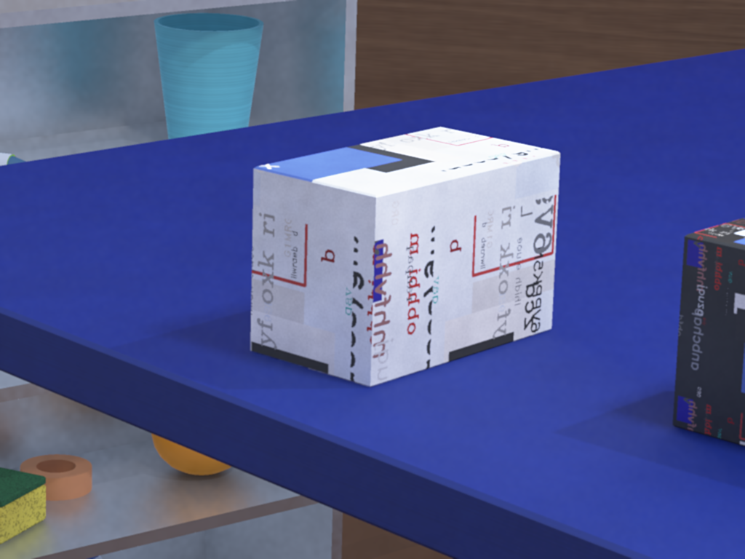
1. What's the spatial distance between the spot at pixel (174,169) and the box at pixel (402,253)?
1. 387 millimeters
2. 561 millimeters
1. 387 millimeters
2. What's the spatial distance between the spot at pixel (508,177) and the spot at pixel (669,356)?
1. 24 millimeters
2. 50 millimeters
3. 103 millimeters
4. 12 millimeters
3. 103 millimeters
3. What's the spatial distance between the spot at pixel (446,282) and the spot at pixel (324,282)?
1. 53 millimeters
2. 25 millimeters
1. 53 millimeters
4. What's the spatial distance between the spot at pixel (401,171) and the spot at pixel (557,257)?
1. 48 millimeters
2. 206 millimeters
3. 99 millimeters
2. 206 millimeters
